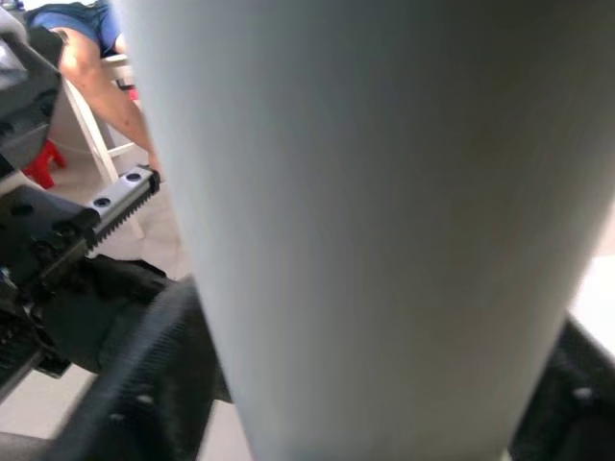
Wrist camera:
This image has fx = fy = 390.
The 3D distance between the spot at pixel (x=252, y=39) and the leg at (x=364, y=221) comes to 0.9 inches.
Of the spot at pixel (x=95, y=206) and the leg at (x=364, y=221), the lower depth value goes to the leg at (x=364, y=221).
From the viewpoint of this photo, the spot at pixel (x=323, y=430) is 2.4 inches away.
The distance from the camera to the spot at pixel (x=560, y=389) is 2.4 inches.
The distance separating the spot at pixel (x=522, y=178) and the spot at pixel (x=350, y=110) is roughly 0.8 inches.
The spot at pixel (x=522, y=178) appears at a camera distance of 1.8 inches.
